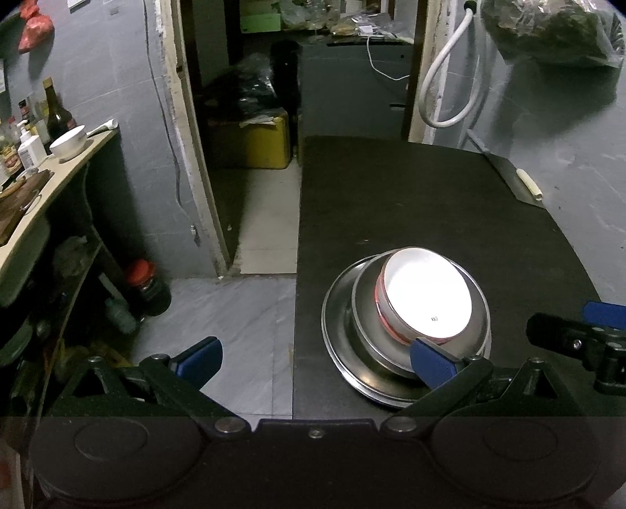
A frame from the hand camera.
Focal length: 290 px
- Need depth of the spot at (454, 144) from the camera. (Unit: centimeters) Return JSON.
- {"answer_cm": 77.9}
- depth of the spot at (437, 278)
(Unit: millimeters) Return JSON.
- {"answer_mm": 233}
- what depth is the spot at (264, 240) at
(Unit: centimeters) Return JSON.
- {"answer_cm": 139.2}
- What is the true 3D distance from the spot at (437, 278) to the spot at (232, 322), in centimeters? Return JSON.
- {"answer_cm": 99.8}
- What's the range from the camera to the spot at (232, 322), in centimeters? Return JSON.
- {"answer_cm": 110.8}
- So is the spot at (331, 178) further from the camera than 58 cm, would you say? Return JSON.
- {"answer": false}
